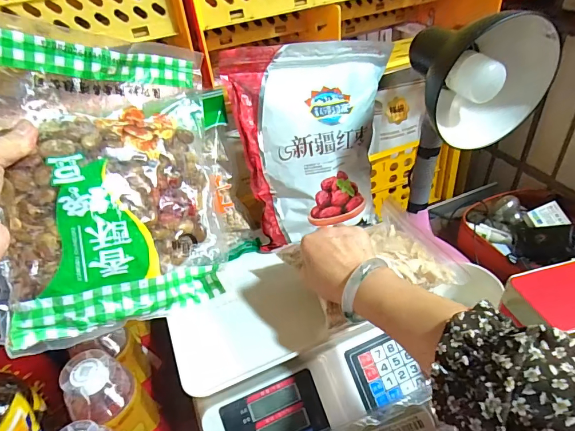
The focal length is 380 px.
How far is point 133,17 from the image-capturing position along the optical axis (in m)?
0.416

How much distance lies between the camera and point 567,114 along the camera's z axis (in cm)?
58.7

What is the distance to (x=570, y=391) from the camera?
219mm

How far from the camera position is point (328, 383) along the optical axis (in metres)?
0.435

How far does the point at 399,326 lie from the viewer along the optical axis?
0.317 metres

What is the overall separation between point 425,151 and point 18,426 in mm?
554

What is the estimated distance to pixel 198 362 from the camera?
427 millimetres

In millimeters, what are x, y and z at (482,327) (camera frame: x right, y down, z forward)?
(138, 80, 271)

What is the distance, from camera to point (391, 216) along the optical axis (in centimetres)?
52.4

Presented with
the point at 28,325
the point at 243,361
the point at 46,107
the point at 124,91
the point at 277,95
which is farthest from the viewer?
the point at 277,95

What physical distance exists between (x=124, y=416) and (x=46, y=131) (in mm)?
266

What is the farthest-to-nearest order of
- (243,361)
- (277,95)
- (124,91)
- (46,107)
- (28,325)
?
(277,95), (243,361), (124,91), (46,107), (28,325)

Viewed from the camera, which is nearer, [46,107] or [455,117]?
[46,107]

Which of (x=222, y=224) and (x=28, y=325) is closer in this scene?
(x=28, y=325)

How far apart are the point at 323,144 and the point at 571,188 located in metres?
0.429

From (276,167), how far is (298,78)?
0.117 m

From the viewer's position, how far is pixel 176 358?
0.428 metres

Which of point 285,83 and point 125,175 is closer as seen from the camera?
point 125,175

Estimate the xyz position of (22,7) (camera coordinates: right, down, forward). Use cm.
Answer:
(-25.6, -20.1, 37.4)

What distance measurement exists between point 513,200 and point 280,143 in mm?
413

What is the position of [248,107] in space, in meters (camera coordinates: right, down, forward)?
(-0.048, -0.134, 0.479)

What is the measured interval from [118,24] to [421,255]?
17.13 inches

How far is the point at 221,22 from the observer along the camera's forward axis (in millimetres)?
450
